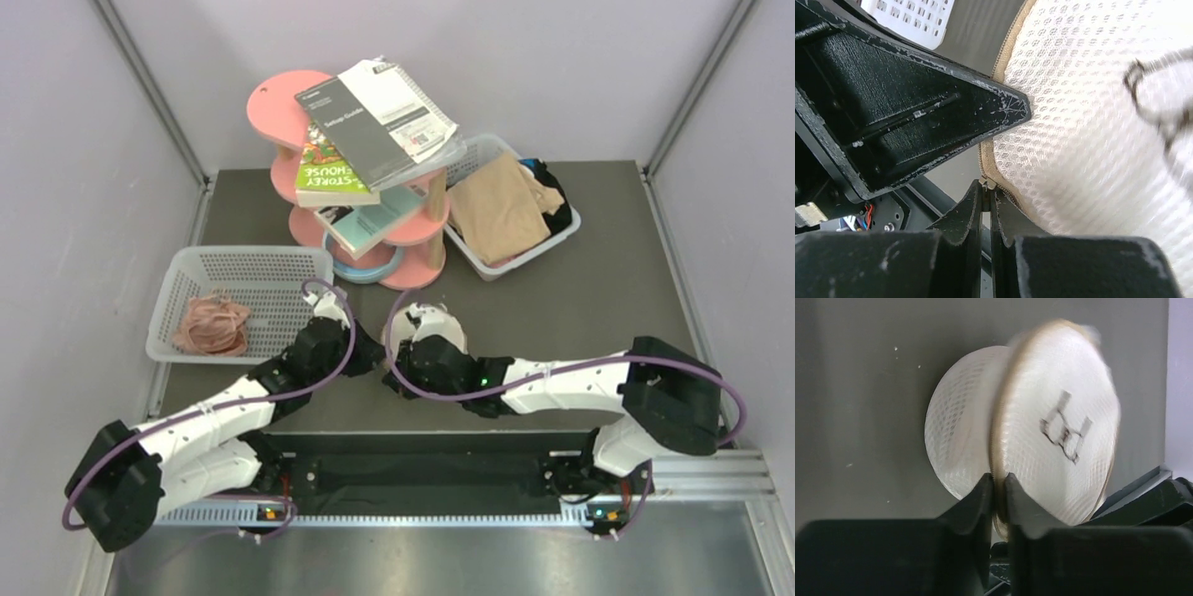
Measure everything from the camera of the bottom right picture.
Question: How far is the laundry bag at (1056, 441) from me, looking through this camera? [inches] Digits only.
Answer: 7.1

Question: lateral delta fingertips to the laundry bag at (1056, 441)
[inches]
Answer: right: 1.7

